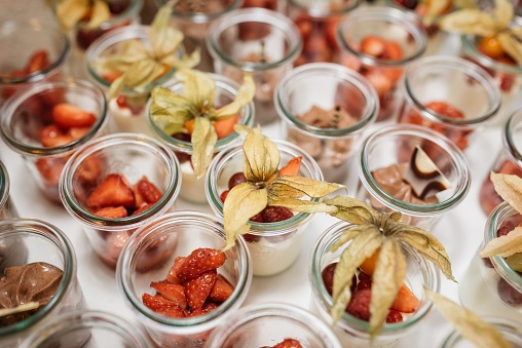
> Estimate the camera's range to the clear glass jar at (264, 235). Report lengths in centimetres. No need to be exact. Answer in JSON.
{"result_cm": 48}
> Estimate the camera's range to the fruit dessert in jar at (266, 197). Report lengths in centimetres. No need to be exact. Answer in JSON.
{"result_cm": 47}
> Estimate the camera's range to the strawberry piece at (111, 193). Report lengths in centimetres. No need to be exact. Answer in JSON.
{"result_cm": 51}
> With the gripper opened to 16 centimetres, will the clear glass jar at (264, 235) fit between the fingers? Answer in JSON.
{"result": true}
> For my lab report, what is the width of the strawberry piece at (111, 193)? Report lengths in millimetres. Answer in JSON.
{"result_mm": 19}
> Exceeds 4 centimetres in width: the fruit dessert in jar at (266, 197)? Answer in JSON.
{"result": true}
